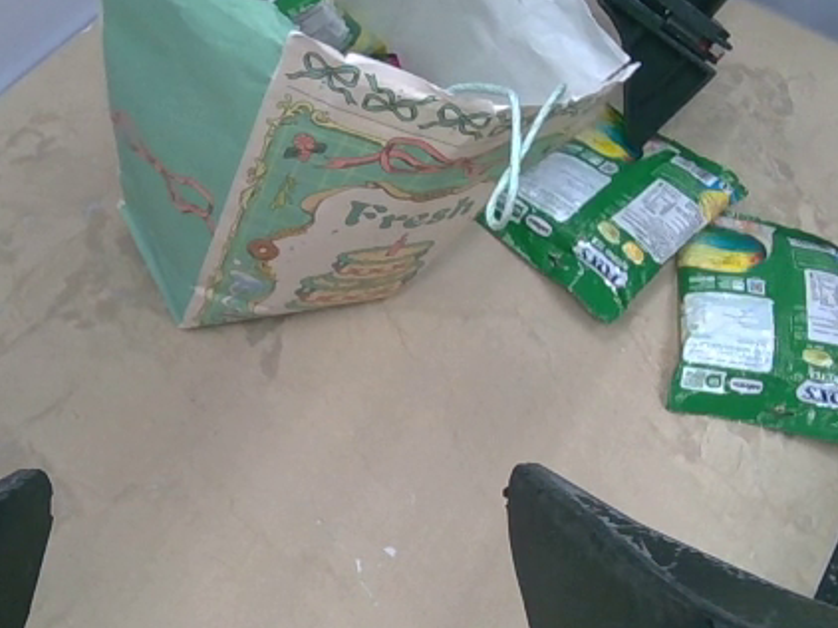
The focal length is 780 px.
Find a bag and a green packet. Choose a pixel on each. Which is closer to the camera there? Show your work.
Bag: pixel (298, 173), depth ~ 39.6 cm
Green packet: pixel (775, 352), depth ~ 52.4 cm
Comparison: 39.6 < 52.4
Closer to the camera: bag
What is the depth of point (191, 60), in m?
0.370
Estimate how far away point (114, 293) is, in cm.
56.0
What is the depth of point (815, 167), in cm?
63.2
